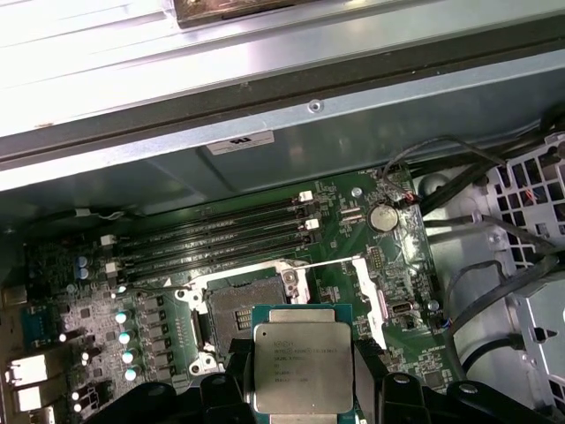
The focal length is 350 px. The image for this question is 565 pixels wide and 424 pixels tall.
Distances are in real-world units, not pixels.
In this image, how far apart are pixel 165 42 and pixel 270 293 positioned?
229 mm

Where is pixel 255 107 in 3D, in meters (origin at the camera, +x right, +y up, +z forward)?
(-0.009, 0.038, 0.121)

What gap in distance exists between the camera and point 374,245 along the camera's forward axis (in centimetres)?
26.3

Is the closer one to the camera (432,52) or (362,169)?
(432,52)

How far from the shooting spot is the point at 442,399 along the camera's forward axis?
104 millimetres

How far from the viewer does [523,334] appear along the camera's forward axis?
0.18 m

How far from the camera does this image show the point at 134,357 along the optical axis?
254 millimetres

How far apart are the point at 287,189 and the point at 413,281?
0.12 m

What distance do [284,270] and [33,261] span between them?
0.19 meters

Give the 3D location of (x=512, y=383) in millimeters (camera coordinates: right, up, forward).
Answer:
(174, -126, 261)

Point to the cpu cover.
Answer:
(371, 300)

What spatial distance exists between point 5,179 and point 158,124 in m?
0.06

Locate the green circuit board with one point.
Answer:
(353,221)

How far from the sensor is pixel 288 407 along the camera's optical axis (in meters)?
0.14

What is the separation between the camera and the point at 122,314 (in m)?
0.25

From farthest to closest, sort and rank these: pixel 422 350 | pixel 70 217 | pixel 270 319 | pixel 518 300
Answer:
pixel 422 350
pixel 70 217
pixel 518 300
pixel 270 319

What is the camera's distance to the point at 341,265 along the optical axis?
0.26m

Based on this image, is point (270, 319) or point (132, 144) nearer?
point (132, 144)

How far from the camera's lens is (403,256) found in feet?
0.86
